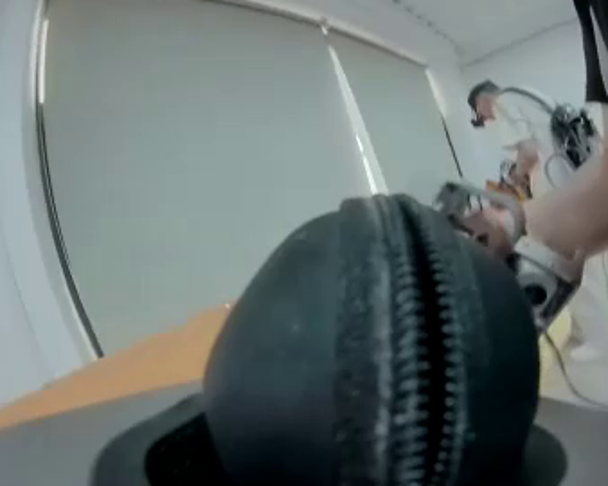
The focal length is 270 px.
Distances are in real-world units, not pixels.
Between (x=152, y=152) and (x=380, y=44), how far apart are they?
2272mm

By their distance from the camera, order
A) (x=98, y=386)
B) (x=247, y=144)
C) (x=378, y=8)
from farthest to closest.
(x=378, y=8), (x=247, y=144), (x=98, y=386)

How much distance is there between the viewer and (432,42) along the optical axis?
252.9 centimetres

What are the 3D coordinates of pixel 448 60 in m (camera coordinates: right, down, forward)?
(1.871, -2.452, 2.880)

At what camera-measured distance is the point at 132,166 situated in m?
0.942

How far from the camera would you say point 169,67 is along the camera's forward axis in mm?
1079

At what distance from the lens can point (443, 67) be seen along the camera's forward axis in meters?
2.807

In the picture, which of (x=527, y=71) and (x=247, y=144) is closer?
(x=247, y=144)

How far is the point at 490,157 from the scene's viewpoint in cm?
274.9

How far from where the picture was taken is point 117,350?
2.605ft

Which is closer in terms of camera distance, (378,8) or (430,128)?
(378,8)

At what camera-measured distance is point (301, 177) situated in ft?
4.681

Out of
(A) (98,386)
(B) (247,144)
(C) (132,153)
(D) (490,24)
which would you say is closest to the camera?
(A) (98,386)

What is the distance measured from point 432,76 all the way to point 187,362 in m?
3.609

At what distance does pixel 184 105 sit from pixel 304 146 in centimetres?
66.6

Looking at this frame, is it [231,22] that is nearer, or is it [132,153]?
[132,153]

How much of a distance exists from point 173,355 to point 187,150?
2.687ft

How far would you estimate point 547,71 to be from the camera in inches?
88.93

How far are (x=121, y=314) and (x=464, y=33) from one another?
13.688ft

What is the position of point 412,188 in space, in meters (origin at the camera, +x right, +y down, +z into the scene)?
(0.869, -0.446, 2.037)

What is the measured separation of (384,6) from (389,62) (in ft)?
1.751

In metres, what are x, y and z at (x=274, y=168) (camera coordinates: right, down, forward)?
(-0.152, -0.375, 1.333)

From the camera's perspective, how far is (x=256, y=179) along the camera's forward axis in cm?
126.4
